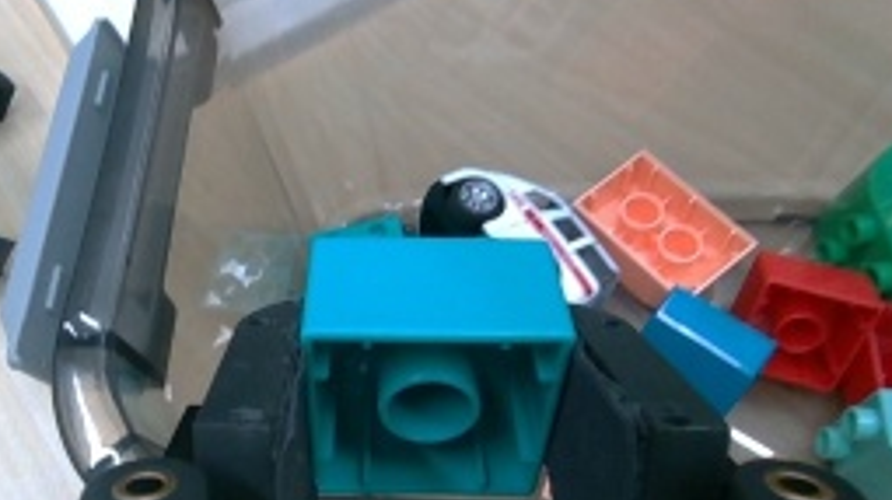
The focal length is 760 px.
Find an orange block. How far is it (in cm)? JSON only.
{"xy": [666, 225], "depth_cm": 24.3}
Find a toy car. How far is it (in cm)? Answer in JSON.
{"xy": [508, 211], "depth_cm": 22.7}
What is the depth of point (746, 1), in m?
0.232
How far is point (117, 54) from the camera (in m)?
0.179
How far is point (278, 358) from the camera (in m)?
0.086
